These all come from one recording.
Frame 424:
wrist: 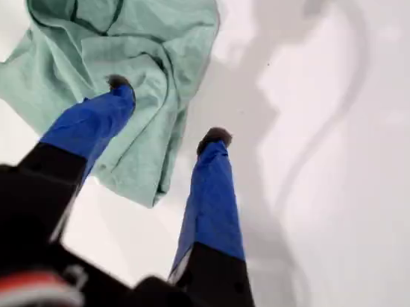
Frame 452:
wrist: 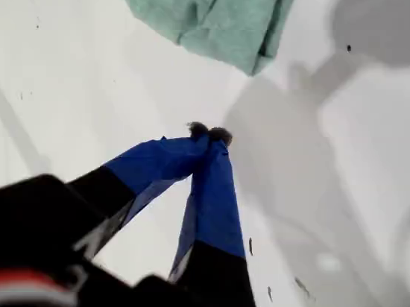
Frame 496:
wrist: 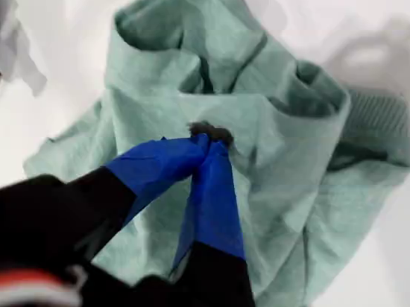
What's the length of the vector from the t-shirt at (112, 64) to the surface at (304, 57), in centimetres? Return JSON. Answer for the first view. {"answer_cm": 14.1}
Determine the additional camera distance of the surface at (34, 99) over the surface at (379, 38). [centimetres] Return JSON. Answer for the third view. {"answer_cm": 13.4}
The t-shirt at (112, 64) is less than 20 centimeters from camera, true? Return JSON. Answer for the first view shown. {"answer": false}
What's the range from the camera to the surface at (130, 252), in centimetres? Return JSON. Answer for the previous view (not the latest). {"answer_cm": 30.9}
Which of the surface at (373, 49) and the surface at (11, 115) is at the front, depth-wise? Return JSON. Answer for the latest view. {"answer": "surface at (373, 49)"}
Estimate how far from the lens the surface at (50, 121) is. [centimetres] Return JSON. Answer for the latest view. {"answer_cm": 31.0}
